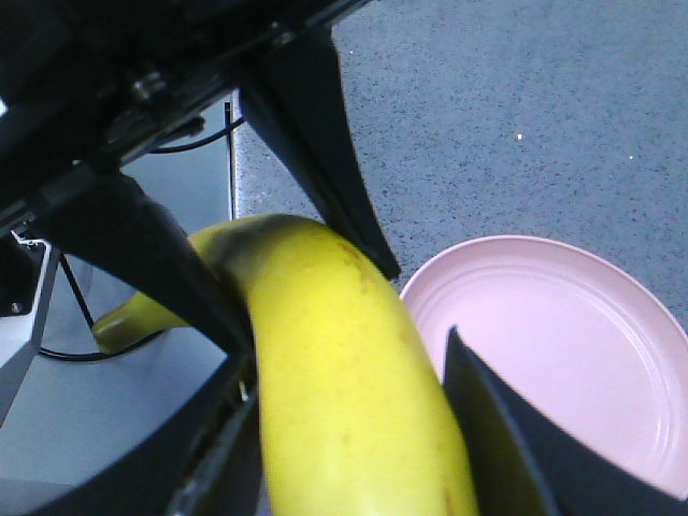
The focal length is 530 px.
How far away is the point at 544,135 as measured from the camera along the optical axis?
1.665 feet

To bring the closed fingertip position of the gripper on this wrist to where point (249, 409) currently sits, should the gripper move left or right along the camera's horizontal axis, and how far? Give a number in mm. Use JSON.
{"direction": "left", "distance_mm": 19}

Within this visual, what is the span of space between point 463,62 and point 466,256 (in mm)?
281

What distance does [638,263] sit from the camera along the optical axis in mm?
419

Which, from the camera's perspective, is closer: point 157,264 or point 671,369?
point 157,264

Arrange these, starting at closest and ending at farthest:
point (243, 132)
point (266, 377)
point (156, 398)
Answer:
point (266, 377) < point (243, 132) < point (156, 398)

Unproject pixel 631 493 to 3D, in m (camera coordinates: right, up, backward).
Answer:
(0.035, -0.030, -0.064)

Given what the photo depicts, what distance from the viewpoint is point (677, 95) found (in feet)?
1.837

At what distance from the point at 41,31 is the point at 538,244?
13.88 inches

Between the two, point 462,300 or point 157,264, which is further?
point 462,300

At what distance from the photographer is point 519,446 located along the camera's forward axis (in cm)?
7.5

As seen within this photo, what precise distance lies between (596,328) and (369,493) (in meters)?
0.343

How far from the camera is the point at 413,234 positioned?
1.390 ft

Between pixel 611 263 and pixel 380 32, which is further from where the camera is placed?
pixel 380 32

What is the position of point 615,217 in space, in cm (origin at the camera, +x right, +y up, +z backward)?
(23.0, 2.3, -44.8)

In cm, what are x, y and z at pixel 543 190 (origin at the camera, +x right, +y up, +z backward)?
(17.6, 4.8, -46.3)

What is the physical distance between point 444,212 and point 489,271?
0.072 meters

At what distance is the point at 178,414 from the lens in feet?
0.287

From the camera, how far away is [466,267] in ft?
1.267

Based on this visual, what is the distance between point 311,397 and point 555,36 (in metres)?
0.641

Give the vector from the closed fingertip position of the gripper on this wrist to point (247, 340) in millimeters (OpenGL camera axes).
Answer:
(-28, 6, -27)

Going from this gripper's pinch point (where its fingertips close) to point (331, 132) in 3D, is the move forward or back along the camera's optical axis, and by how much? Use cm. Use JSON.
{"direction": "forward", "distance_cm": 3.0}

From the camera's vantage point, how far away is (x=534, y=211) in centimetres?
44.7

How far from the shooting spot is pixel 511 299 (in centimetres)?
38.6

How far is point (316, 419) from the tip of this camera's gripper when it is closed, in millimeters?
27

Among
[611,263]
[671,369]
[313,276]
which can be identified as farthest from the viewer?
[611,263]

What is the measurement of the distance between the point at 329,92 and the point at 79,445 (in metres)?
1.259
